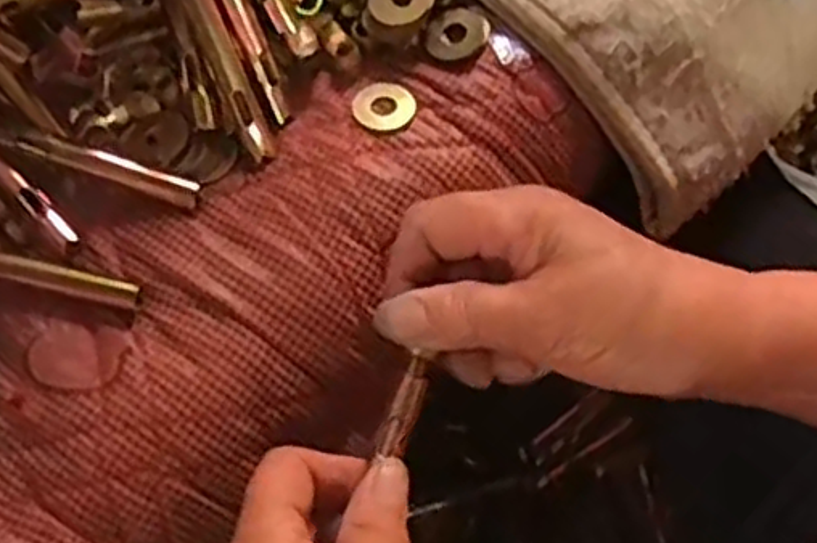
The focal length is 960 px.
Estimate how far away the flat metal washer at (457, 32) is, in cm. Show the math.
Endpoints: (424, 35), (491, 35)
Physical span ≈ 2.7 cm
Apparent span = 491 - 424 = 67 px
Distance = focal length × physical span / apparent span = 960 × 2.7 / 67 = 38.7 cm
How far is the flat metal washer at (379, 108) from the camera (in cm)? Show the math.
Endpoints: (350, 108), (417, 108)
Physical span ≈ 2.7 cm
Apparent span = 417 - 350 = 67 px
Distance = focal length × physical span / apparent span = 960 × 2.7 / 67 = 38.7 cm
